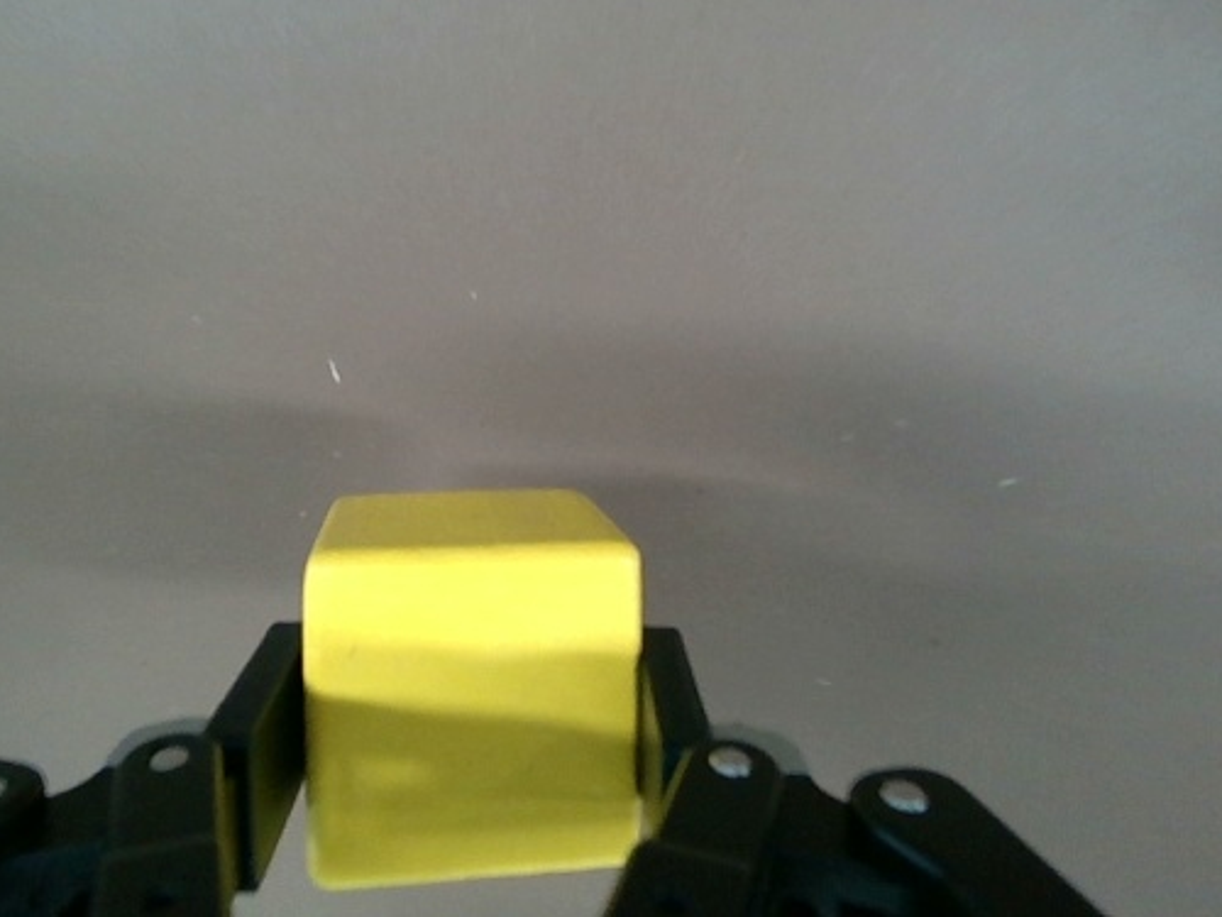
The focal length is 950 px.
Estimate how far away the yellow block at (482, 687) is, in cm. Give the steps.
Actual span ≈ 4.8 cm
Edge pixels: (307, 692), (634, 683)
Span in the image = sqrt((634 - 307)^2 + (692 - 683)^2) = 327 px
Distance from the camera = focal length * actual span / span in the image = 950 * 4.8 / 327 = 13.9 cm
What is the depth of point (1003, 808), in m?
0.286
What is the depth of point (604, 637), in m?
0.140
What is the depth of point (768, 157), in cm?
24.5
